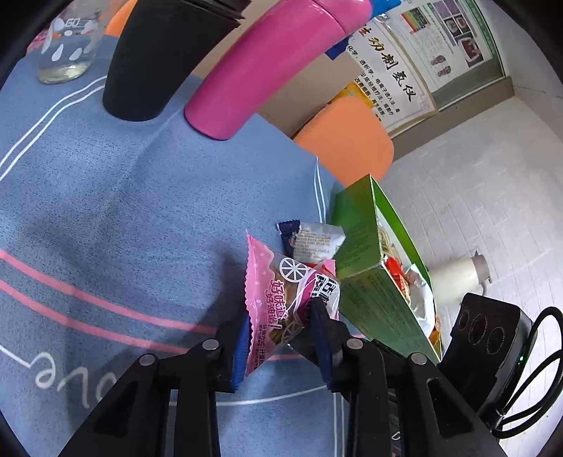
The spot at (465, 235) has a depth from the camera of 0.629 m.
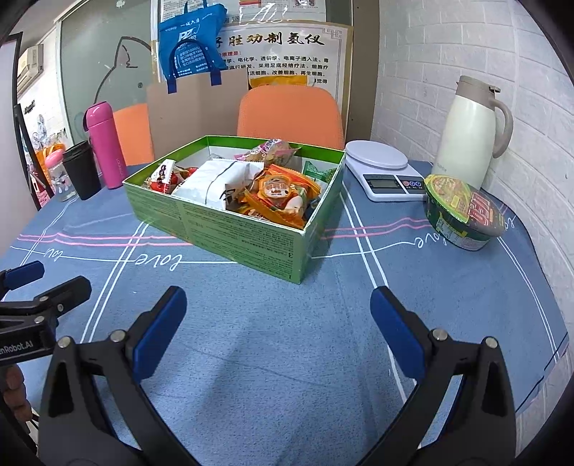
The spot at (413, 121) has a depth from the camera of 0.605 m.
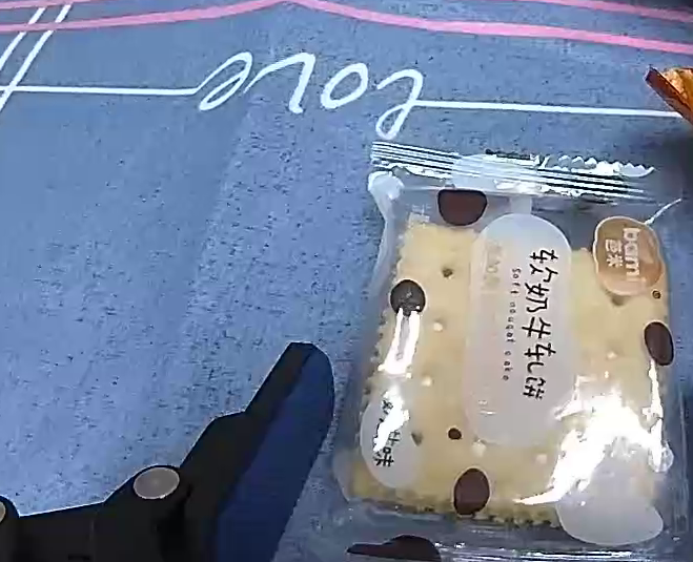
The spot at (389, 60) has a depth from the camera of 0.174 m.
